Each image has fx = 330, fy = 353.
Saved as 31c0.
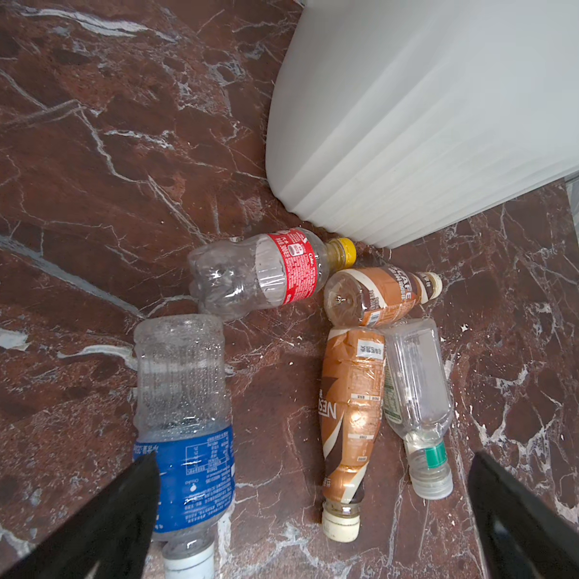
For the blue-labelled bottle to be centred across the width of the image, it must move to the right.
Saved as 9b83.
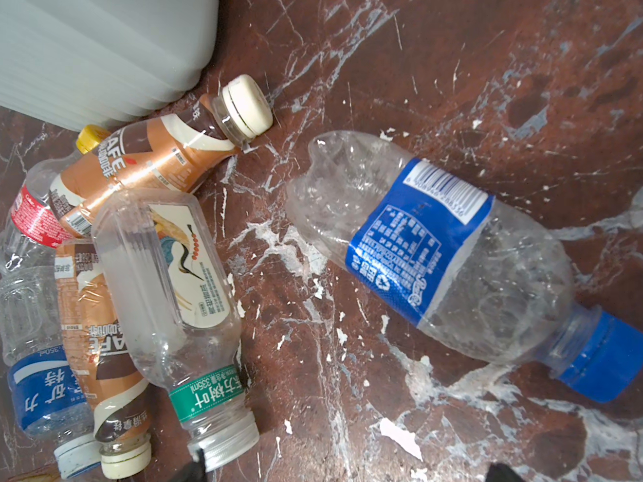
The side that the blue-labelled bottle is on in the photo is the right.
